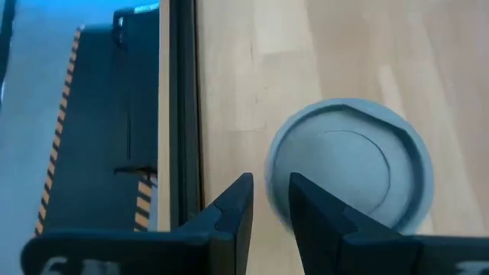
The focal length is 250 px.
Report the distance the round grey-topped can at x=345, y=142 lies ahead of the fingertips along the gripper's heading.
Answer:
1.6 centimetres from the fingertips.
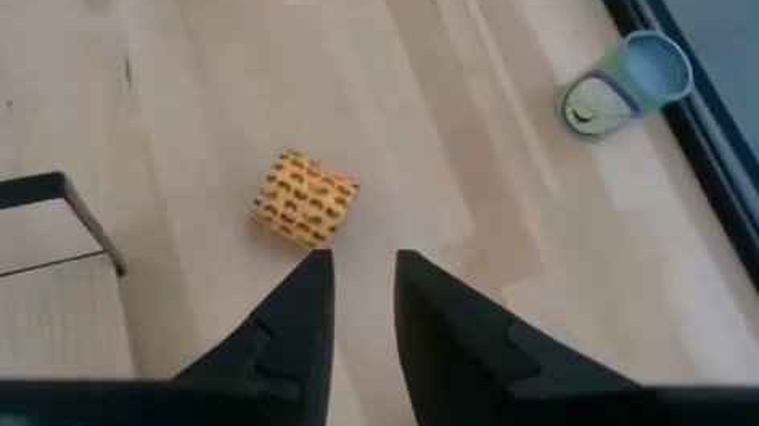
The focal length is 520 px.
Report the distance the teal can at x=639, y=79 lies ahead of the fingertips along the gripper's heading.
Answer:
31.8 centimetres from the fingertips.
